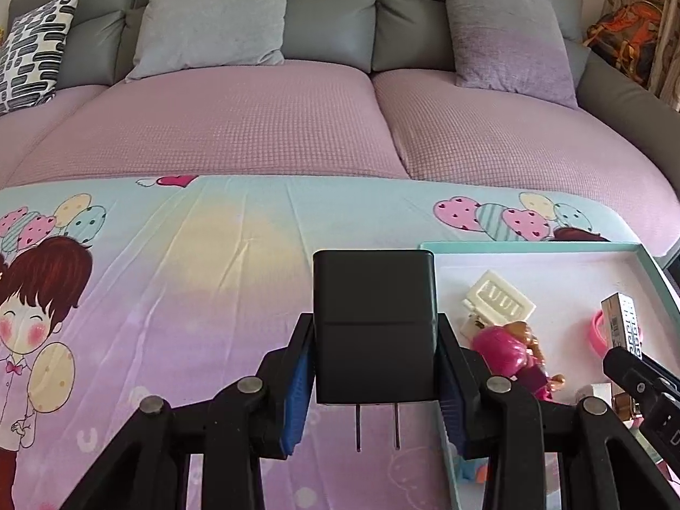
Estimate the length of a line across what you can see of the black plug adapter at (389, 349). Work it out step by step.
Real span ≈ 3.7 cm
Edges: (316, 350), (435, 349)
Span in the image = √((435 − 316)² + (350 − 349)²) = 119 px
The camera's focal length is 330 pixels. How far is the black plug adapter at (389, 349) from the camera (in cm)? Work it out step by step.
Distance from the camera = focal length × real span ÷ span in the image = 330 × 3.7 ÷ 119 = 10.3 cm
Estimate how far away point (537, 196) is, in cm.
41.1
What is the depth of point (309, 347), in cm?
10.2
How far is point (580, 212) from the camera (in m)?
0.394
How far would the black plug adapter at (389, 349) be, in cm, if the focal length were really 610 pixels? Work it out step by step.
Distance from the camera = focal length × real span ÷ span in the image = 610 × 3.7 ÷ 119 = 19.0 cm
